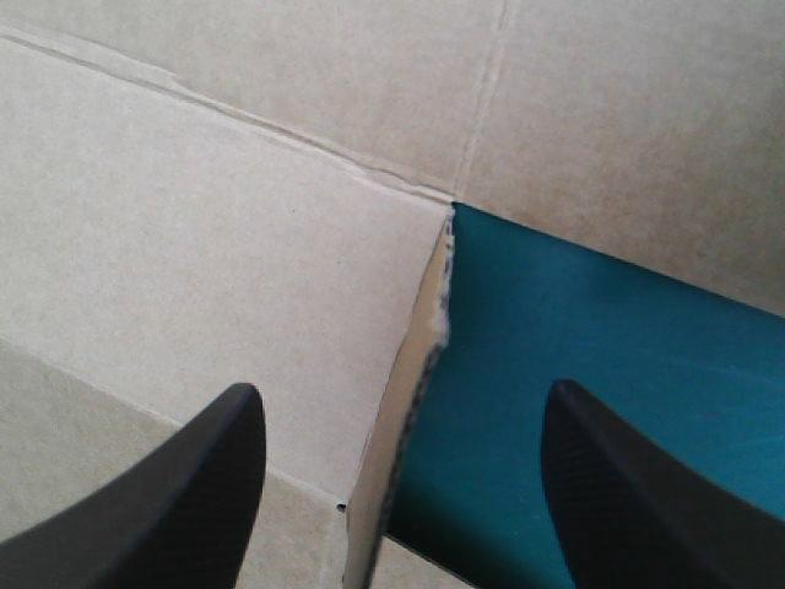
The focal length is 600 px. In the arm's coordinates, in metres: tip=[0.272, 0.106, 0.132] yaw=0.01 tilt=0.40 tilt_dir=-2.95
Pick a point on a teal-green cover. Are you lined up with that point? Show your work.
Teal-green cover: at (685, 361)
Where the gripper would land: (472, 306)
Offset right in the image ≈ 0.055 m
Offset up in the image ≈ -0.005 m
Image right, in the arm's axes = (cos(yaw), sin(yaw)) = (cos(0.01), sin(0.01)) = (1.000, 0.010)
Image up, in the arm's axes = (-sin(yaw), cos(yaw)) = (-0.010, 1.000)
Move = offset right × image right + offset up × image up = 0.055 × (1.000, 0.010) + (-0.005) × (-0.010, 1.000) = (0.055, -0.004) m
New position = tip + move = (0.272, 0.106) + (0.055, -0.004) = (0.327, 0.102) m
Length of the move = √(0.055² + (-0.004)²) = 0.055 m
Lined up (within 0.02 m)? 0.055 ≥ 0.02, so no
